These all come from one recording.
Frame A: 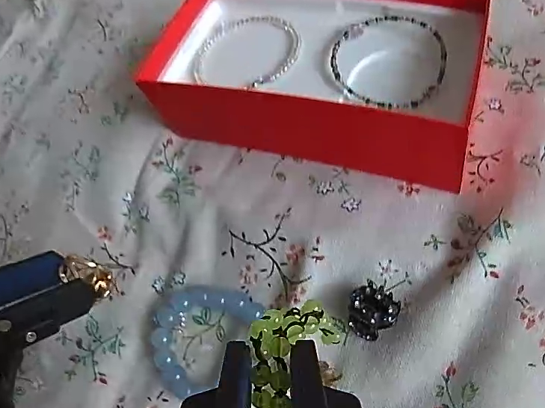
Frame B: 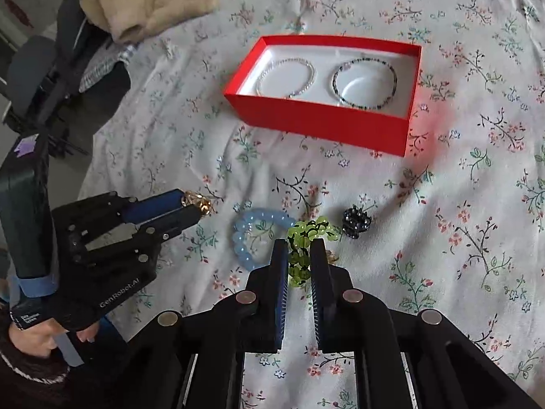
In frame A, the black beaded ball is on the right.
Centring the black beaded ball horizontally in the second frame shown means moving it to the left.
